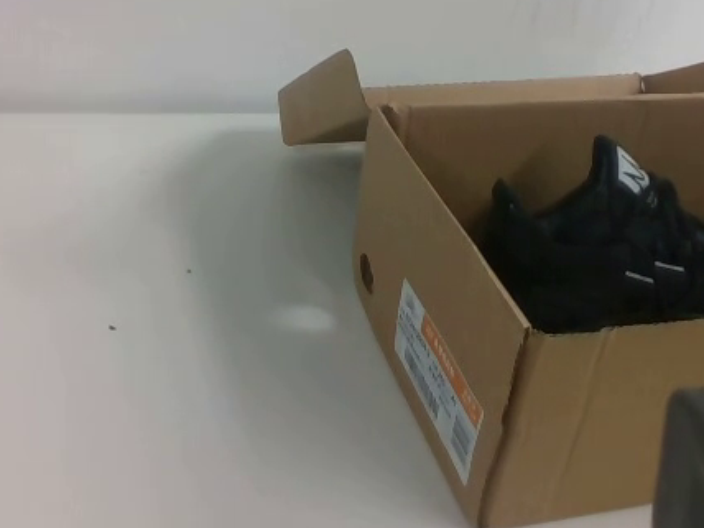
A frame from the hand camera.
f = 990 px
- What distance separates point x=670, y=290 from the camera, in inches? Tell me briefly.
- The camera is separated from point x=670, y=290 by 22in.
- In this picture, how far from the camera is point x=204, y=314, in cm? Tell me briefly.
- From the viewpoint of this photo, point x=204, y=314 is 59cm away.
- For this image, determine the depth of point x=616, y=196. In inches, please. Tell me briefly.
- The camera is separated from point x=616, y=196 by 22in.
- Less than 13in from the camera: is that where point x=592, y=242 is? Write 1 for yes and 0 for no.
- 0
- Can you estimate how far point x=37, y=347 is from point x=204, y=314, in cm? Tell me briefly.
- Point x=204, y=314 and point x=37, y=347 are 9cm apart.
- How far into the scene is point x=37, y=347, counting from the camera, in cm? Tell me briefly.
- The estimated depth of point x=37, y=347 from the camera is 55cm.
